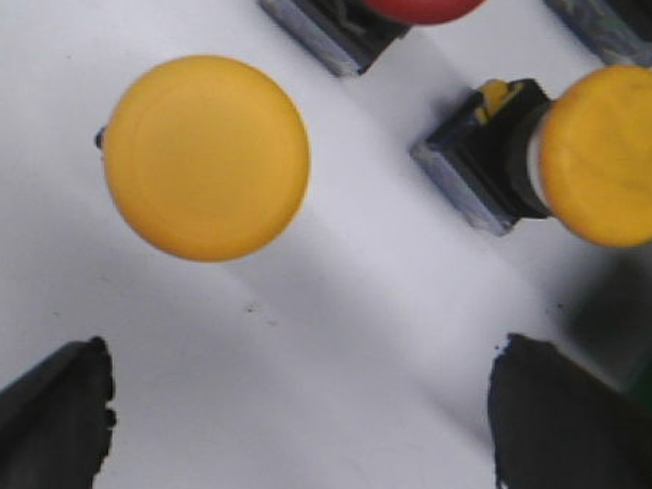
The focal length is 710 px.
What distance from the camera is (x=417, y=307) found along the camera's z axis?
0.731 ft

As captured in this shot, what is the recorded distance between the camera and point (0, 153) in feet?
0.623

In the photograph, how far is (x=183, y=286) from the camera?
20.5 cm

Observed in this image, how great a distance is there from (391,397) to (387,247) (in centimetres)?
4.7

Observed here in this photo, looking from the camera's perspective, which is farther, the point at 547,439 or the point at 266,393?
the point at 266,393

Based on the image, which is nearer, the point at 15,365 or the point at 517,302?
the point at 15,365

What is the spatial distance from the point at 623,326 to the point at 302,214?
4.59 inches

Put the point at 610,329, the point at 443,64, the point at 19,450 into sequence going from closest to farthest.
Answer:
the point at 19,450 < the point at 443,64 < the point at 610,329

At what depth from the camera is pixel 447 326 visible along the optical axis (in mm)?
226

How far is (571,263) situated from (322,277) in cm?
8.4

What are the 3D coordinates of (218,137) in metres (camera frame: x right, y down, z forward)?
(-0.020, -0.020, 0.129)

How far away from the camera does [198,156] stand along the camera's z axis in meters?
0.128

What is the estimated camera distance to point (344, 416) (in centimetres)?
22.1

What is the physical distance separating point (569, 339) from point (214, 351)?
0.117 metres

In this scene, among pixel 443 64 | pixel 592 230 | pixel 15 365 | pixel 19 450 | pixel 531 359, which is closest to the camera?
pixel 19 450

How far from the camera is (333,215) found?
0.213m

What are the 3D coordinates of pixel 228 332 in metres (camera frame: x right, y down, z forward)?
(-0.029, 0.026, 0.209)

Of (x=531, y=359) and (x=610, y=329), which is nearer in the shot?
(x=531, y=359)

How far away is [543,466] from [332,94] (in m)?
0.133

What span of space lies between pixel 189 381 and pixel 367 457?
2.41 inches

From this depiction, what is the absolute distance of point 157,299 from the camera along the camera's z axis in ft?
0.668

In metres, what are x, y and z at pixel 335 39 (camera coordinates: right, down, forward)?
(0.002, -0.053, 0.182)

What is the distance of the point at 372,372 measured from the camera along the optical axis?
22.1 centimetres
